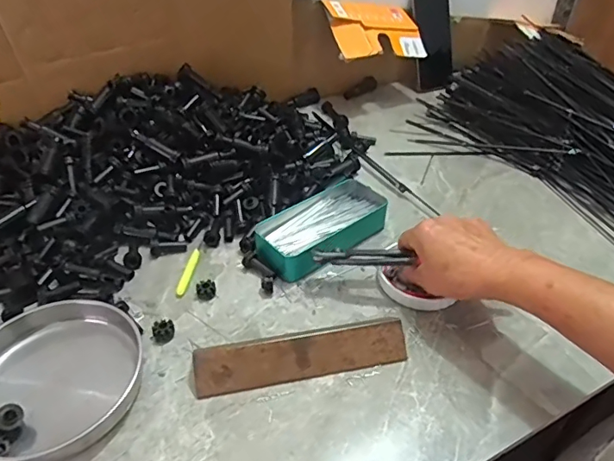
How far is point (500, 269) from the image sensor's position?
0.385 meters

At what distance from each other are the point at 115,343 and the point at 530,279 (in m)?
0.354

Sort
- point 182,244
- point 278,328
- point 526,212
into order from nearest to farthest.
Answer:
point 278,328 < point 182,244 < point 526,212

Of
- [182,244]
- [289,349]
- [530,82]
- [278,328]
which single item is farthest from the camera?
[530,82]

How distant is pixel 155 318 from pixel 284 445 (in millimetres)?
175

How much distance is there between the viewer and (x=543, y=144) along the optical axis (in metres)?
0.692

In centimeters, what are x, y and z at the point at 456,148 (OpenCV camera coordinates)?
(22.6, -12.3, 72.9)

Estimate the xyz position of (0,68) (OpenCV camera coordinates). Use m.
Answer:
(-0.383, -0.202, 0.621)

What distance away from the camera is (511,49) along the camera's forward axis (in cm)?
80.7

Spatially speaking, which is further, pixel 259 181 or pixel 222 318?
pixel 259 181

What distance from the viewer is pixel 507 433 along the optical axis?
0.381 metres

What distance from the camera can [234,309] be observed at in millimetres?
479

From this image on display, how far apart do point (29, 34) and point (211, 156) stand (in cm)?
27.5

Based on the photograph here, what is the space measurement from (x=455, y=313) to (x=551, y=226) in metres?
0.217

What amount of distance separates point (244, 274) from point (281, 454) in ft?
0.651

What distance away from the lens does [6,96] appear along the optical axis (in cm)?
64.1

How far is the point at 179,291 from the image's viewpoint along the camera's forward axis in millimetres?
490

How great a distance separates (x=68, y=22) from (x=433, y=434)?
630 millimetres

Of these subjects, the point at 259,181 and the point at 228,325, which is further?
the point at 259,181

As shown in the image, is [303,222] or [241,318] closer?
[241,318]

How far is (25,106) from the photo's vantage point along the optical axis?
0.660 meters

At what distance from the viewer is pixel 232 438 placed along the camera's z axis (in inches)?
14.88

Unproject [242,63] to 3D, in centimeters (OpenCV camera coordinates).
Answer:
(-10.3, -26.7, 78.2)
